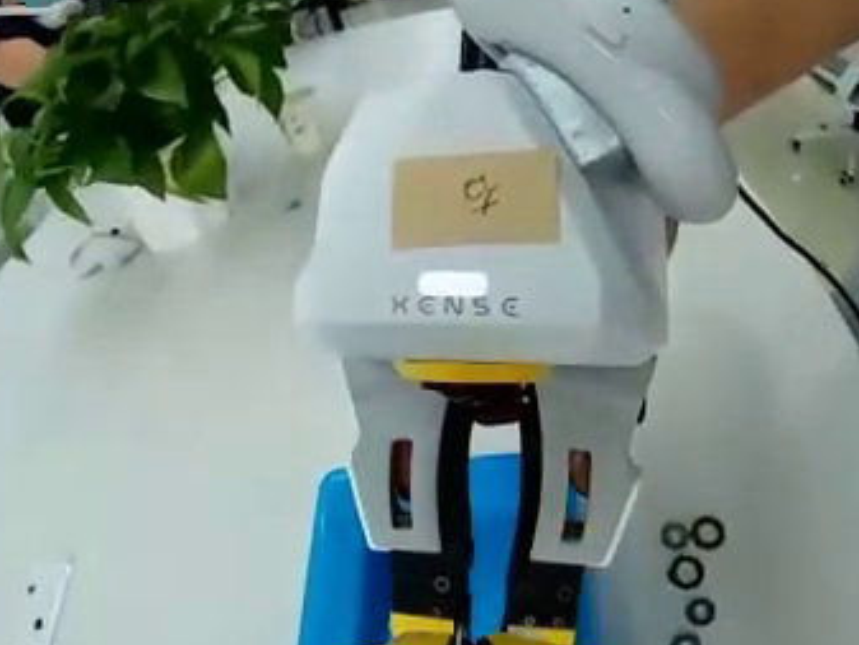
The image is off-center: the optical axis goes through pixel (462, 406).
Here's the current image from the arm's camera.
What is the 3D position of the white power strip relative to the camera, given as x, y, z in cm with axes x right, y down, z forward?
-31.0, 15.6, 27.5
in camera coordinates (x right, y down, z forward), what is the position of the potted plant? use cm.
-30.3, -25.2, 37.6
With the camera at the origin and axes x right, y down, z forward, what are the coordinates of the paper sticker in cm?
0.3, -2.9, 7.6
